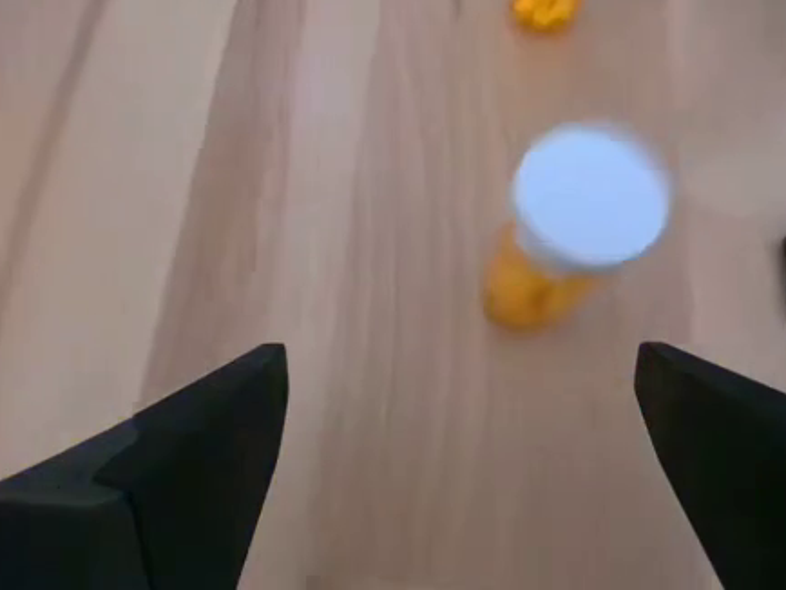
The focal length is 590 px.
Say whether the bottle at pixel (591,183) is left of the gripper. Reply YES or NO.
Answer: NO
